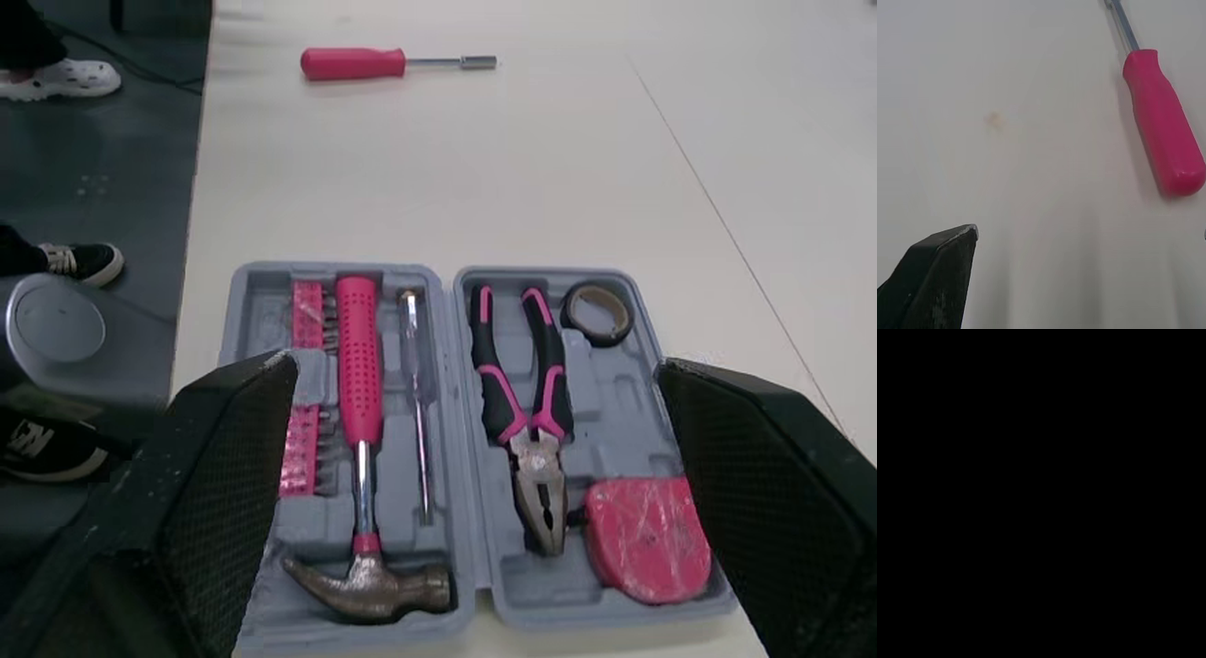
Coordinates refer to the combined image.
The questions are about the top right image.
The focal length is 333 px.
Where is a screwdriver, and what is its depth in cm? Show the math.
Pixel: (1163, 140)
Endpoints: (1132, 103), (1173, 89)
Size in the image = √((1173 - 1132)² + (103 - 89)²) = 43 px
True size ≈ 2.2 cm
Distance from the camera = focal length · true size / size in the image = 333 · 2.2 / 43 = 17.0 cm
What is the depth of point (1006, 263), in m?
0.146
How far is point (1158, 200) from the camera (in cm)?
16.5
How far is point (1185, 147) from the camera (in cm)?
15.9
